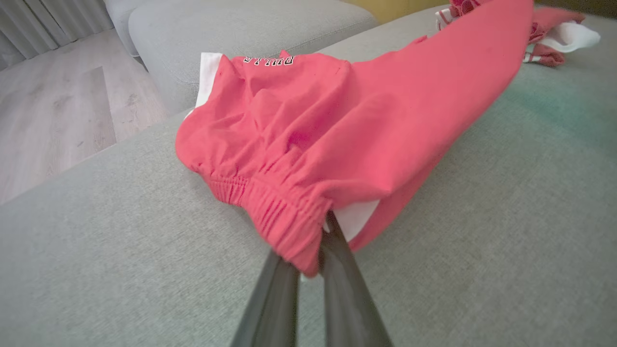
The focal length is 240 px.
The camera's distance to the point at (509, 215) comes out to 164 millimeters.
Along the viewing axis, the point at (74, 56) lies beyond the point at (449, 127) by 1738 millimeters.
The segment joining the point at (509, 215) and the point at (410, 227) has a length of 74 millimeters.
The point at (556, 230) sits 157 millimeters from the camera.
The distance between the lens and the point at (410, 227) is 161 millimeters.
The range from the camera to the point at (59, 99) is 1325 millimeters.
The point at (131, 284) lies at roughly 153 millimeters from the camera.
